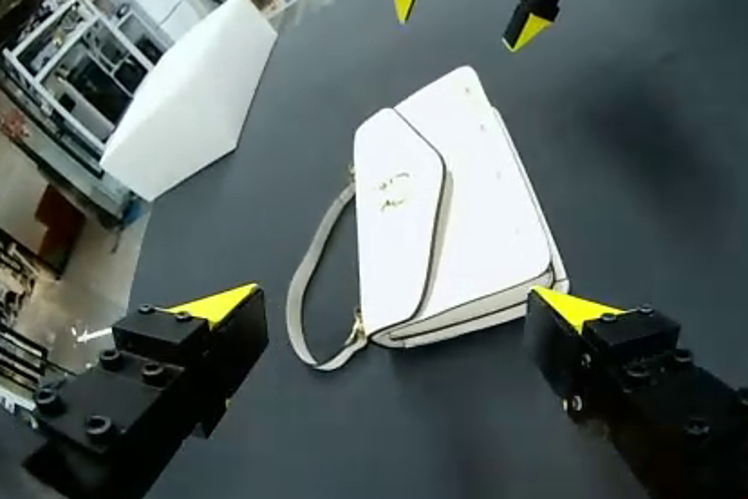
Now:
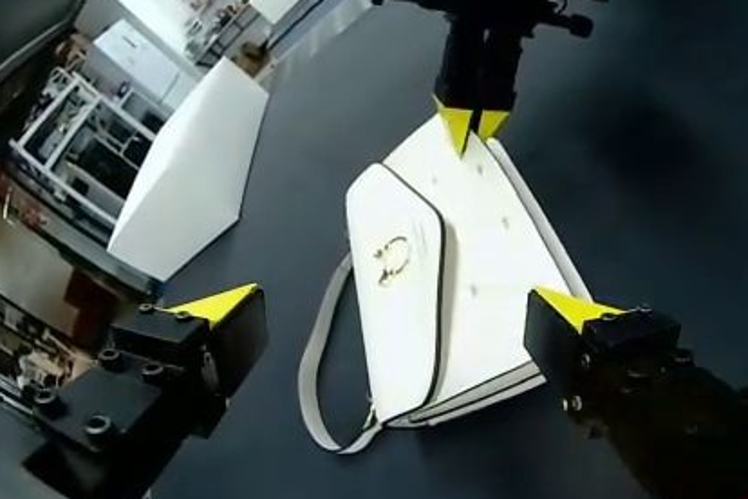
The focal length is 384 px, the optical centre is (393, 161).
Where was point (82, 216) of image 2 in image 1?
[64, 131]
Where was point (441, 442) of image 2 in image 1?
[418, 361]
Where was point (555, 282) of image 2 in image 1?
[534, 228]
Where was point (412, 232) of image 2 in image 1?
[416, 171]
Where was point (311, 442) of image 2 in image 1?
[292, 353]
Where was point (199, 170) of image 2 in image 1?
[206, 96]
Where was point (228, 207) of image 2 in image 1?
[226, 135]
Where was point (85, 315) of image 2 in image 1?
[54, 233]
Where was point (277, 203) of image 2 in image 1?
[278, 137]
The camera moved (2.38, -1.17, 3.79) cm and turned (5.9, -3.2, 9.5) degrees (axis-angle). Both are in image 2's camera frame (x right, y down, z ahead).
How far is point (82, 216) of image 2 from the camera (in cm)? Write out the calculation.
Match in image 1: (64, 131)
Lens distortion: too large to triangulate
Depth by eye ≈ 214.6 cm
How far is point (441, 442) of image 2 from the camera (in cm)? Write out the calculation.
Match in image 1: (418, 361)
Lens distortion: too large to triangulate
Depth by eye ≈ 19.4 cm
